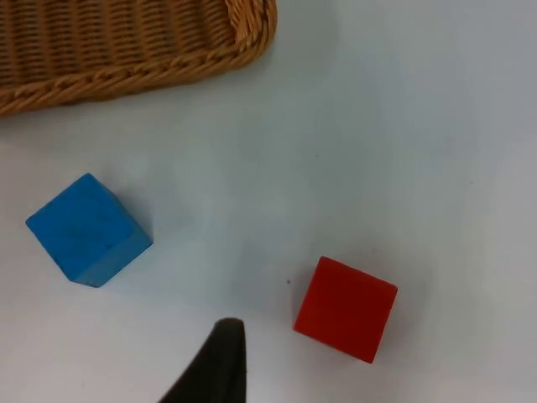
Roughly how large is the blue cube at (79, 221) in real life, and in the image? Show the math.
Physical span ≈ 6.4 cm
Edges: (57, 195), (119, 270)
Apparent span = √((119 − 57)² + (270 − 195)²) = 97 px
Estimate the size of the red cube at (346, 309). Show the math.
Physical span ≈ 4.6 cm
Edges: (307, 293), (384, 325)
Apparent span = √((384 − 307)² + (325 − 293)²) = 83 px
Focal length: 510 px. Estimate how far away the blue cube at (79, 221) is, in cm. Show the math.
Depth = focal length × physical span ÷ apparent span = 510 × 6.4 ÷ 97 = 33.6 cm
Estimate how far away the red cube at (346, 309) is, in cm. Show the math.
Depth = focal length × physical span ÷ apparent span = 510 × 4.6 ÷ 83 = 28.3 cm
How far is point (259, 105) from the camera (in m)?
0.380
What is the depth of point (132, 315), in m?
0.348
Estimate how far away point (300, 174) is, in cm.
36.6
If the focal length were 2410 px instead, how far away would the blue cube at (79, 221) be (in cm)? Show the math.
Depth = focal length × physical span ÷ apparent span = 2410 × 6.4 ÷ 97 = 159.0 cm
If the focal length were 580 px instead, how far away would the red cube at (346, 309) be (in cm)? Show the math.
Depth = focal length × physical span ÷ apparent span = 580 × 4.6 ÷ 83 = 32.1 cm
